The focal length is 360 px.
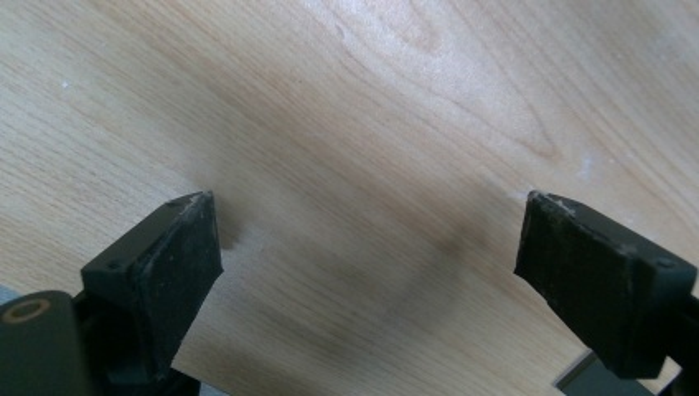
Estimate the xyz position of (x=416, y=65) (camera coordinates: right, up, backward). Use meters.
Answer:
(0.019, 0.038, -0.103)

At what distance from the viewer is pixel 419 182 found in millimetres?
114

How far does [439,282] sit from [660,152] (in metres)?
0.082

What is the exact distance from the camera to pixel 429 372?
0.138 metres

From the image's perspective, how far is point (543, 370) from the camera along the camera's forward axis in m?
0.140

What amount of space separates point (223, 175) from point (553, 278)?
0.094 m

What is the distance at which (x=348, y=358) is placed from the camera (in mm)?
134

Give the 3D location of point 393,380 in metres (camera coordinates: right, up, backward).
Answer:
(0.017, -0.071, -0.138)

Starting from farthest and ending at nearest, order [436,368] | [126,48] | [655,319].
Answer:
[436,368] → [126,48] → [655,319]

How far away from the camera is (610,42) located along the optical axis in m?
0.101

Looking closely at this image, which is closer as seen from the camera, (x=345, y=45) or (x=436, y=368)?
(x=345, y=45)

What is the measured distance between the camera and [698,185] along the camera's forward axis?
0.118m

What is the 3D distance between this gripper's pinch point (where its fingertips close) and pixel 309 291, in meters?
0.036

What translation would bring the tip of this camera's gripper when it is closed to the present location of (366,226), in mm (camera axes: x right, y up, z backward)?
(-3, -3, -6)

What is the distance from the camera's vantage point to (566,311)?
0.256 ft

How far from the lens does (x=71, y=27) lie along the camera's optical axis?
98 mm

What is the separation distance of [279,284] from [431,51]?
0.289ft

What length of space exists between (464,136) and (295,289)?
75 mm

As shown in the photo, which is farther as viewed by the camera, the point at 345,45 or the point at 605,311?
the point at 345,45

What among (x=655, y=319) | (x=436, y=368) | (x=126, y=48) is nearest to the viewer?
(x=655, y=319)

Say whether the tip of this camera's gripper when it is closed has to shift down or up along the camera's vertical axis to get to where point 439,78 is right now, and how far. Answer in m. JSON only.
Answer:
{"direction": "up", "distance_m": 0.041}

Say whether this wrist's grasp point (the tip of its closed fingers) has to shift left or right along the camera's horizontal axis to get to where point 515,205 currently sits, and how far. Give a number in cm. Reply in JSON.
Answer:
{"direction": "right", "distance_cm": 4.6}

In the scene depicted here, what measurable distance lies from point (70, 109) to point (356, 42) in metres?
0.086

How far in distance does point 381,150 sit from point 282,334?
74mm

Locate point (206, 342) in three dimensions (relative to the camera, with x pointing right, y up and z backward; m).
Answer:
(-0.051, -0.052, -0.127)

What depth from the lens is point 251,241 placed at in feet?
0.386

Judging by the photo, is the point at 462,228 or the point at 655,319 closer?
the point at 655,319
